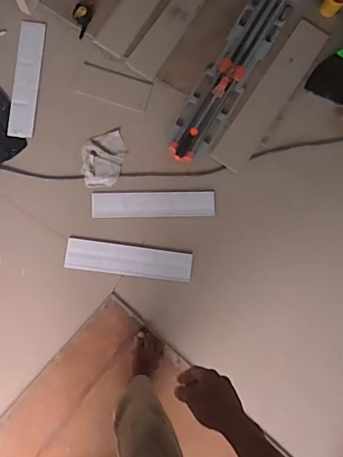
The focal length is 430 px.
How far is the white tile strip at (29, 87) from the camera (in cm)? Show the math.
Edges: (33, 21), (19, 137)
True span ≈ 38.5 cm
Apparent span = √((33 − 19)² + (137 − 21)²) = 117 px
Distance from the camera = focal length × true span ÷ apparent span = 430 × 38.5 ÷ 117 = 141.5 cm
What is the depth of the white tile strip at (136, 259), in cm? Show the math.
Edges: (65, 251), (192, 267)
True span ≈ 41.0 cm
Apparent span = √((192 − 65)² + (267 − 251)²) = 128 px
Distance from the camera = focal length × true span ÷ apparent span = 430 × 41.0 ÷ 128 = 137.7 cm
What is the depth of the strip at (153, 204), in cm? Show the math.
Edges: (91, 205), (215, 203)
True span ≈ 40.5 cm
Apparent span = √((215 − 91)² + (205 − 203)²) = 124 px
Distance from the camera = focal length × true span ÷ apparent span = 430 × 40.5 ÷ 124 = 140.4 cm
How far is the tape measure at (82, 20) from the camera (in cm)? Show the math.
Edges: (92, 9), (79, 39)
True span ≈ 11.0 cm
Apparent span = √((92 − 79)² + (39 − 9)²) = 33 px
Distance from the camera = focal length × true span ÷ apparent span = 430 × 11.0 ÷ 33 = 143.3 cm
